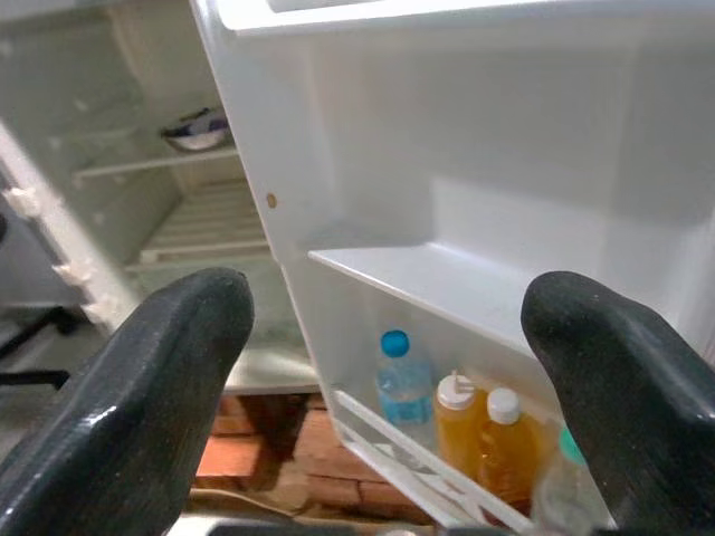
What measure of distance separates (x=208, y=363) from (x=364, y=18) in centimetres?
23.3

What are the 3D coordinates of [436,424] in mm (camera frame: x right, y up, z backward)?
(89, -184, -518)

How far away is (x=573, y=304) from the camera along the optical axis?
84 millimetres

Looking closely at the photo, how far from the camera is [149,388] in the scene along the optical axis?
0.06 m

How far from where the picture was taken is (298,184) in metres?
0.44

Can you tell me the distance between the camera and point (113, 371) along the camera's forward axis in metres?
0.06

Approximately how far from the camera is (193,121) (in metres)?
0.71

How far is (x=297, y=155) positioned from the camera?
0.43 m

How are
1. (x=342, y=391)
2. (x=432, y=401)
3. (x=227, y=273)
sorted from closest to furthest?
(x=227, y=273), (x=432, y=401), (x=342, y=391)

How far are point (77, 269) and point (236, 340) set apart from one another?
73.1 centimetres

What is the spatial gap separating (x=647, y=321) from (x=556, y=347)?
0.85 inches

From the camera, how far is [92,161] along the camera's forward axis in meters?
0.71

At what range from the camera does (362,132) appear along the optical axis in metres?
0.41

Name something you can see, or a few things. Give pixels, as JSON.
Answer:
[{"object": "water bottle", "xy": [402, 381]}]

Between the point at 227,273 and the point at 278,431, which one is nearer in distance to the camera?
the point at 227,273

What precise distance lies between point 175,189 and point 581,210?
2.825ft

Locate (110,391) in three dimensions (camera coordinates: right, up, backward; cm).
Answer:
(-3.2, -1.6, -5.8)

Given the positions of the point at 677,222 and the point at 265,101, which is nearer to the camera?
the point at 677,222
